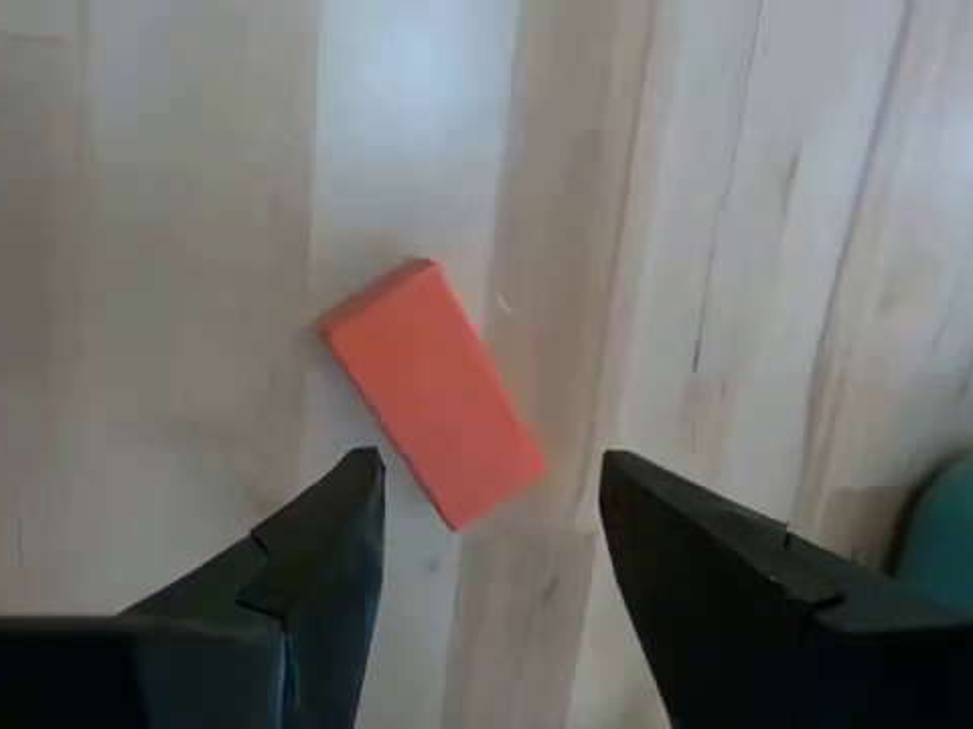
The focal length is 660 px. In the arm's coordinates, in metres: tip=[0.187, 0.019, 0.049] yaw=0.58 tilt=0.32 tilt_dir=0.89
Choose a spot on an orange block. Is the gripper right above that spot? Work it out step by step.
Orange block: pixel (404, 343)
Going straight down, the gripper lands at: (423, 401)
Offset right in the picture ≈ -0.004 m
Offset up in the picture ≈ 0.014 m
Picture right, in the arm's axes = (cos(yaw), sin(yaw)) = (cos(0.58), sin(0.58)) = (0.836, 0.548)
Picture up, in the arm's axes = (-sin(yaw), cos(yaw)) = (-0.548, 0.836)
Move = offset right · picture right + offset up · picture up = -0.004 · (0.836, 0.548) + 0.014 · (-0.548, 0.836) = (-0.011, 0.010) m
Goal = tip + move = (0.187, 0.019) + (-0.011, 0.010) = (0.176, 0.029) m
Length of the move = √((-0.011)² + 0.010²) = 0.015 m
Lined up (within 0.02 m)? 0.015 < 0.02, so yes
